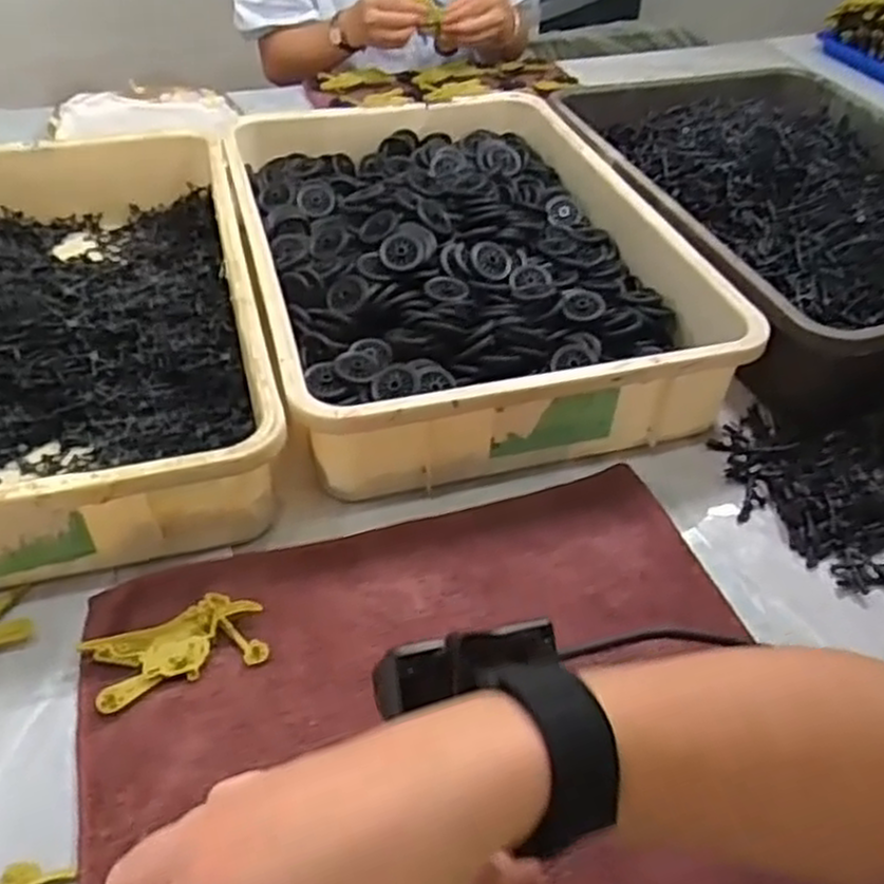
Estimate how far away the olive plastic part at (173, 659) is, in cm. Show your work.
Edges: (94, 705), (268, 645)
True size ≈ 11.2 cm
Size in the image = √((268 − 94)² + (705 − 645)²) = 184 px
Focal length ≈ 820 px
Distance from the camera = focal length × true size ÷ size in the image = 820 × 11.2 ÷ 184 = 49.9 cm
